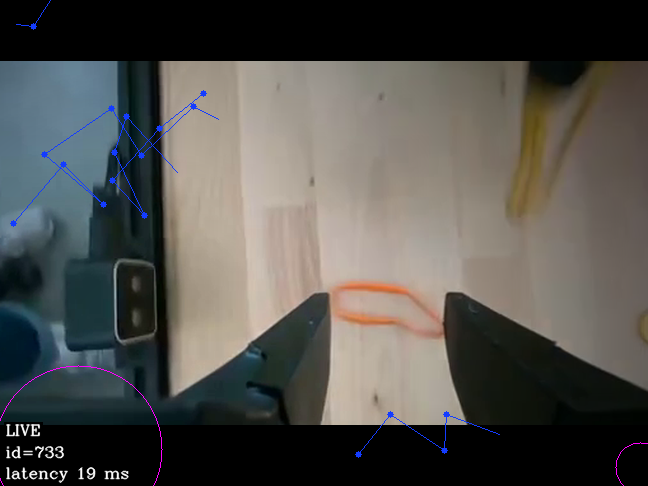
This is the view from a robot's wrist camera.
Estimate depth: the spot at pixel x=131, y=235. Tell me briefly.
I'd estimate 26.3 cm.
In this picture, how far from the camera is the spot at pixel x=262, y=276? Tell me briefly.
About 26.9 cm.
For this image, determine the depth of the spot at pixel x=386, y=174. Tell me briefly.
27.8 cm from the camera.
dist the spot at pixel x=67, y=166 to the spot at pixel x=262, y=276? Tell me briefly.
Close to 15.4 cm.
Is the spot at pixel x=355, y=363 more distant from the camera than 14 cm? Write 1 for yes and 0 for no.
1
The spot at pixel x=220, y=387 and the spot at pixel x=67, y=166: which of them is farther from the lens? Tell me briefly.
Looks like the spot at pixel x=67, y=166.
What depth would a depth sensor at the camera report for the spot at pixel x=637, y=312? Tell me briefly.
Approximately 27.3 cm.
